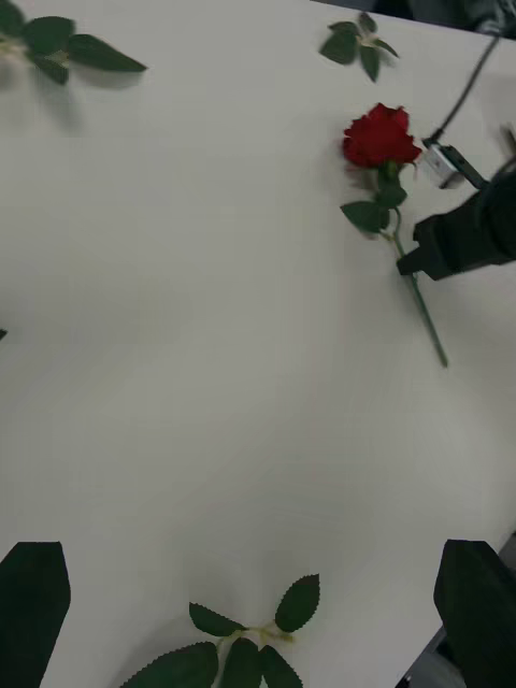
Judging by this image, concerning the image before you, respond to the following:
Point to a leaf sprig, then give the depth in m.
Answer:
[242, 645], 0.295 m

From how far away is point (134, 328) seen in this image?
32.6cm

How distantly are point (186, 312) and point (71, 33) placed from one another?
0.873 ft

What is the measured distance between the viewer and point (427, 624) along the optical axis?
0.386 metres

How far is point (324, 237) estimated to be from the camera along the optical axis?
457 mm

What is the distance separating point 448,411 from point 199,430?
0.304 metres

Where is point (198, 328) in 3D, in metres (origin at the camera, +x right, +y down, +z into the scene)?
(-0.048, -0.013, 0.353)

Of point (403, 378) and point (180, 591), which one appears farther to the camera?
point (403, 378)

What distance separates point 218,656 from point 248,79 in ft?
1.789

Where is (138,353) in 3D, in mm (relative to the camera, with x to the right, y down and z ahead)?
(-90, 7, 322)

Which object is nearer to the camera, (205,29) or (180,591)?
(180,591)

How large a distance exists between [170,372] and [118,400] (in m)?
0.045

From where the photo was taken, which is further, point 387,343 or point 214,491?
point 387,343

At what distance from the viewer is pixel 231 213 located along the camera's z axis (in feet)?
1.324

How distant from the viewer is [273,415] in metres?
0.365

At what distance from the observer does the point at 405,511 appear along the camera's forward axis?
409 millimetres

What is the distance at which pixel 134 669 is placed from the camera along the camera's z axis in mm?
264

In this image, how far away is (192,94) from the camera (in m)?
0.422
